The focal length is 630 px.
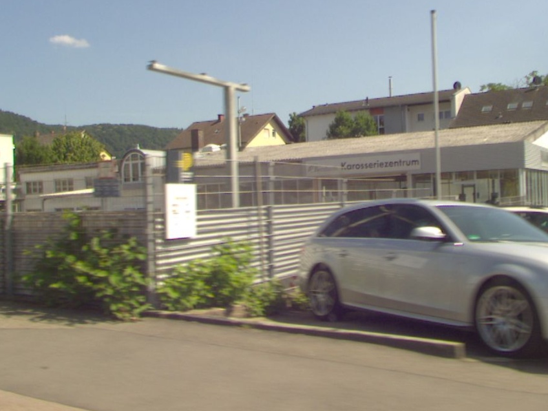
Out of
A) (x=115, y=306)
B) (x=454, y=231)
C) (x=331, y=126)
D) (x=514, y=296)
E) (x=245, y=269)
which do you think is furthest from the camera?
(x=331, y=126)

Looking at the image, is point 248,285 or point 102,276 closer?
point 102,276

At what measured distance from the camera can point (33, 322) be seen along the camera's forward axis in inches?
279

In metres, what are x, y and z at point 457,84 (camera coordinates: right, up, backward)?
(20.82, 13.24, -71.66)

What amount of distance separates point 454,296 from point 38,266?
4.97m

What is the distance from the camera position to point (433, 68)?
48.4ft

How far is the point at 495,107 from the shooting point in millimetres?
64726

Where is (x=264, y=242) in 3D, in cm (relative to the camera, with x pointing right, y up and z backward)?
(-13, -48, -877)

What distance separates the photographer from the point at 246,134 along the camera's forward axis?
79.6m

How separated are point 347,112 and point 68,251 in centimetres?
6627

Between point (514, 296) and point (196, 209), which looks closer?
point (514, 296)

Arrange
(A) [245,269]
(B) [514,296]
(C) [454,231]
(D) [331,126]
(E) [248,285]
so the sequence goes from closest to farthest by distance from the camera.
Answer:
1. (B) [514,296]
2. (C) [454,231]
3. (E) [248,285]
4. (A) [245,269]
5. (D) [331,126]

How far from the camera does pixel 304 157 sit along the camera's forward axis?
3363 centimetres

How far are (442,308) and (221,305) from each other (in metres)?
2.92

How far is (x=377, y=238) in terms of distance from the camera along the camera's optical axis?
7604 millimetres

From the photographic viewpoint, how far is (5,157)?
243 feet

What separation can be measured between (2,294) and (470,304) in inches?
234

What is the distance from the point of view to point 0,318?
7327 millimetres

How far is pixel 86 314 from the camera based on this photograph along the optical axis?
288 inches

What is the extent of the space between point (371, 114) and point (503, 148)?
44426mm

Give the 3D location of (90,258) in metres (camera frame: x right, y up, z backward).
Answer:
(-2.12, -0.59, -7.36)

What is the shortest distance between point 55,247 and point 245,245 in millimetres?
2331
